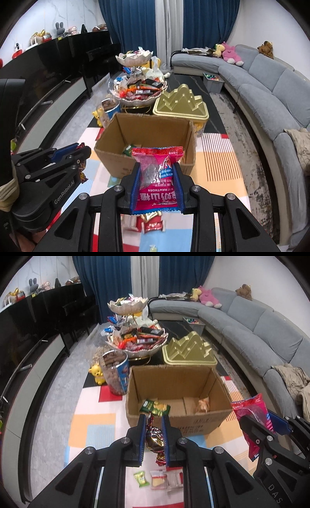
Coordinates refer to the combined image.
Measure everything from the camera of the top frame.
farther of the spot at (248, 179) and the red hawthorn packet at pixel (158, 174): the spot at (248, 179)
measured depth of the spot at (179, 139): 38 centimetres
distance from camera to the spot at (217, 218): 24 centimetres
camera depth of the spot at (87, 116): 128 centimetres
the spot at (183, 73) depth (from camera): 167 centimetres
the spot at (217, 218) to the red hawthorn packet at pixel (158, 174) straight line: 30 centimetres
